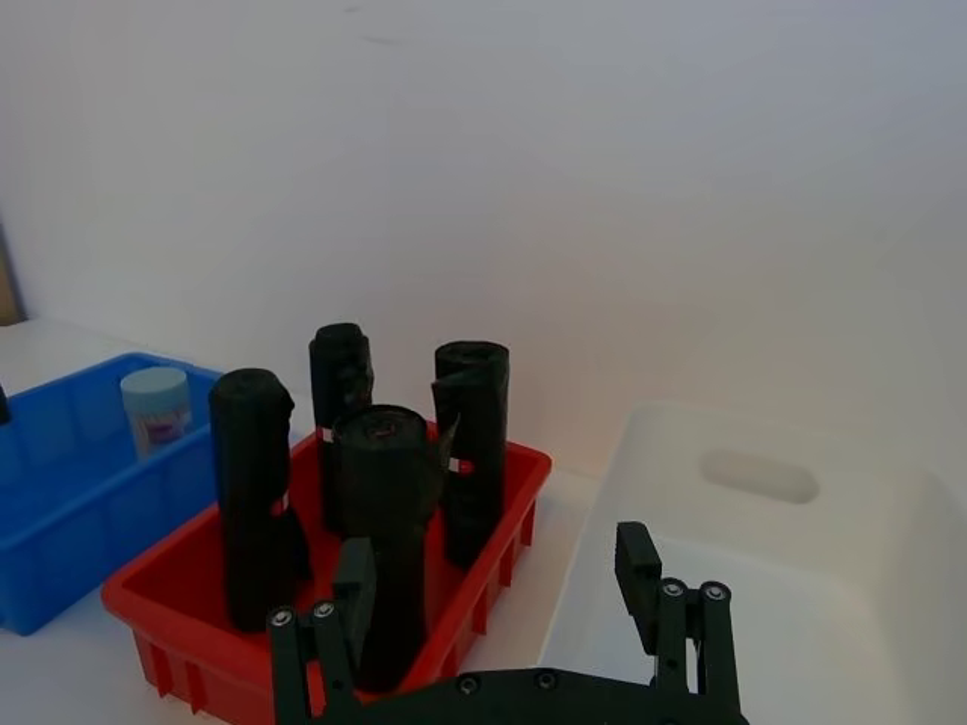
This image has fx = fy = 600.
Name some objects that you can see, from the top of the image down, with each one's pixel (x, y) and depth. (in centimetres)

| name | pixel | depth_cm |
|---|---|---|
| black plastic bag roll | [342, 372] | 38.9 |
| black plastic bag roll | [470, 387] | 35.8 |
| small plastic jar | [156, 401] | 47.4 |
| black plastic bag roll | [392, 475] | 27.0 |
| blue plastic basket | [77, 503] | 36.1 |
| black plastic bag roll | [266, 553] | 34.1 |
| white plastic bin | [845, 565] | 40.9 |
| red plastic basket | [171, 600] | 33.3 |

